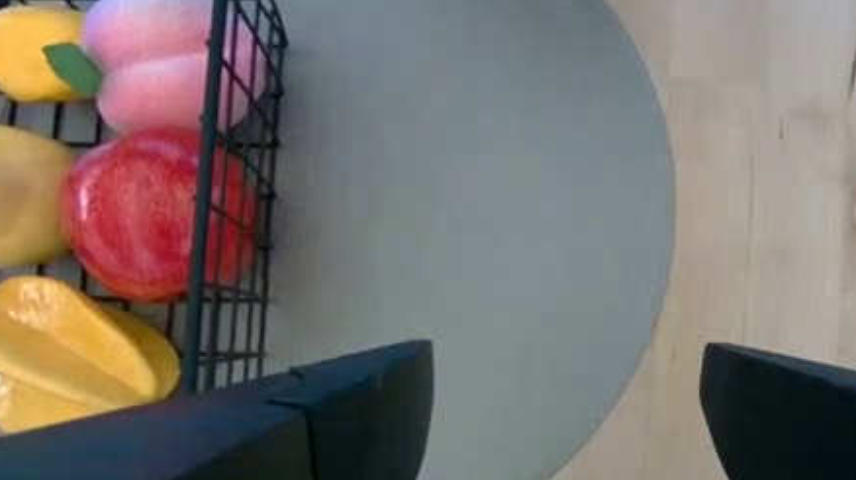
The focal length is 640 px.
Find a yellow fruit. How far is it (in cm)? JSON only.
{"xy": [20, 30], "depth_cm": 31.0}
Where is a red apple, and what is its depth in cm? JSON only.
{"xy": [128, 189], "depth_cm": 27.9}
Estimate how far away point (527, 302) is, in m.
0.332
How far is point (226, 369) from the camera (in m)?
0.333
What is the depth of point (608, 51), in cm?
34.8
